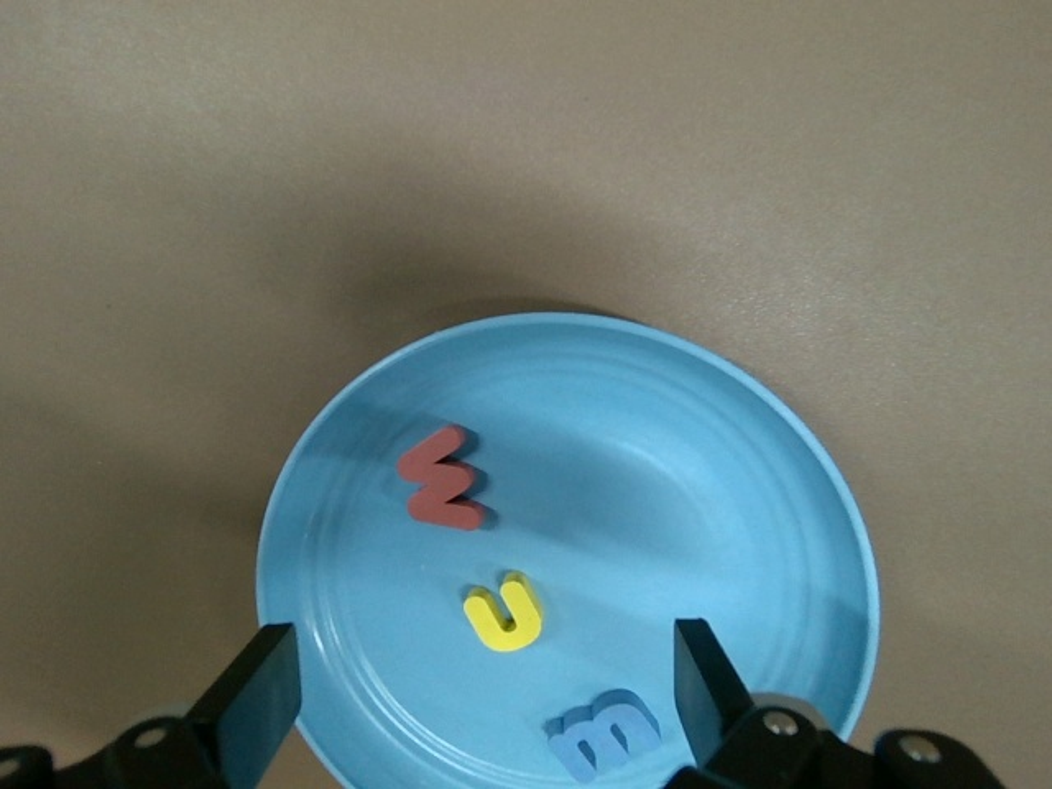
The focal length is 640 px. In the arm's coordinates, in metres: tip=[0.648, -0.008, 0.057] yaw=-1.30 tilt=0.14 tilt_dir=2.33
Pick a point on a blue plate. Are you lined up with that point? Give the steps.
Blue plate: pixel (659, 479)
Spot straight below the gripper: (517, 541)
Error right in the picture ≈ 0.048 m
Error up in the picture ≈ 0.023 m
Picture right, in the arm's axes = (cos(yaw), sin(yaw)) = (cos(-1.30), sin(-1.30)) = (0.267, -0.964)
Picture up, in the arm's axes = (-sin(yaw), cos(yaw)) = (0.964, 0.267)
Move = error right × picture right + error up × picture up = 0.048 × (0.267, -0.964) + 0.023 × (0.964, 0.267) = (0.035, -0.040) m
Target = tip + move = (0.648, -0.008) + (0.035, -0.040) = (0.683, -0.048) m
Length of the move = √(0.035² + (-0.040)²) = 0.053 m
Lined up (within 0.02 m)? 0.053 ≥ 0.02, so no
